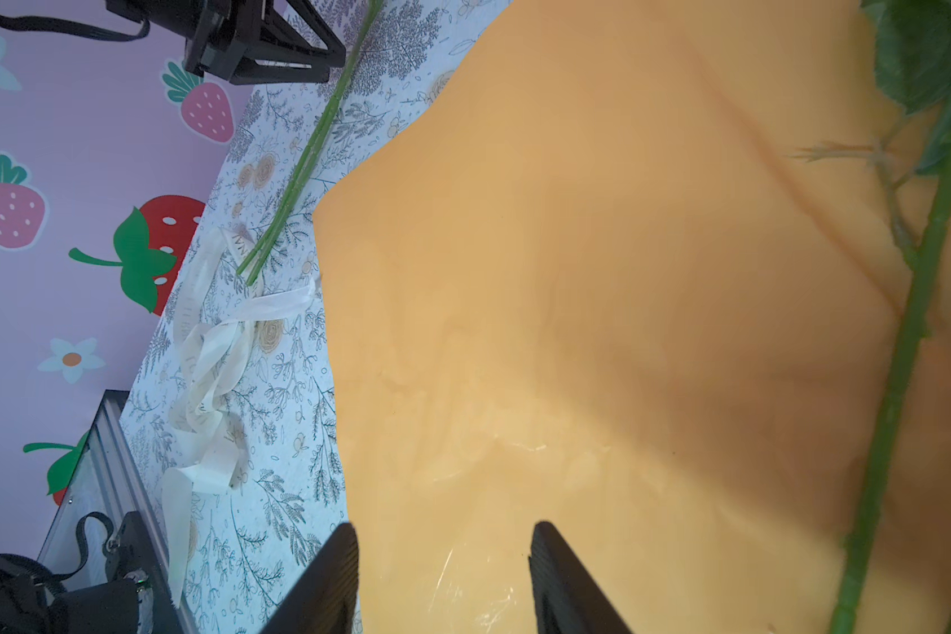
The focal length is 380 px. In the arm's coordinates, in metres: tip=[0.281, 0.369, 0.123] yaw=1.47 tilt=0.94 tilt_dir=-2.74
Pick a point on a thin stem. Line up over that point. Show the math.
Thin stem: pixel (881, 457)
Where the gripper would land: (565, 507)
Gap right in the image: about 0.109 m
Gap up in the image: about 0.019 m
Image right, in the arm's axes = (cos(yaw), sin(yaw)) = (cos(1.47), sin(1.47)) = (0.101, 0.995)
Image up, in the arm's axes = (-sin(yaw), cos(yaw)) = (-0.995, 0.101)
Move = gap right * image right + gap up * image up = 0.109 * (0.101, 0.995) + 0.019 * (-0.995, 0.101) = (-0.008, 0.110) m
New position = tip + move = (0.281, 0.369) + (-0.008, 0.110) = (0.273, 0.479) m
Length of the move = sqrt((-0.008)^2 + 0.110^2) = 0.110 m
Lined up to begin with (within 0.02 m)? 0.110 >= 0.02, so no
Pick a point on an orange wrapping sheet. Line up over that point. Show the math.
Orange wrapping sheet: pixel (614, 292)
Where the gripper would land: (565, 507)
Gap right in the image: about 0.036 m
Gap up in the image: about 0.092 m
Image right, in the arm's axes = (cos(yaw), sin(yaw)) = (cos(1.47), sin(1.47)) = (0.101, 0.995)
Image up, in the arm's axes = (-sin(yaw), cos(yaw)) = (-0.995, 0.101)
Move = gap right * image right + gap up * image up = 0.036 * (0.101, 0.995) + 0.092 * (-0.995, 0.101) = (-0.088, 0.045) m
New position = tip + move = (0.281, 0.369) + (-0.088, 0.045) = (0.193, 0.414) m
Length of the move = sqrt((-0.088)^2 + 0.045^2) = 0.099 m
Lined up to begin with (within 0.02 m)? 0.099 >= 0.02, so no
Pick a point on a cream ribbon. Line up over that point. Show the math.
Cream ribbon: pixel (215, 348)
Where the gripper would land: (565, 507)
Gap right in the image: about -0.322 m
Gap up in the image: about 0.122 m
Image right, in the arm's axes = (cos(yaw), sin(yaw)) = (cos(1.47), sin(1.47)) = (0.101, 0.995)
Image up, in the arm's axes = (-sin(yaw), cos(yaw)) = (-0.995, 0.101)
Move = gap right * image right + gap up * image up = -0.322 * (0.101, 0.995) + 0.122 * (-0.995, 0.101) = (-0.154, -0.308) m
New position = tip + move = (0.281, 0.369) + (-0.154, -0.308) = (0.127, 0.061) m
Length of the move = sqrt((-0.154)^2 + (-0.308)^2) = 0.344 m
Lined up to begin with (within 0.02 m)? 0.344 >= 0.02, so no
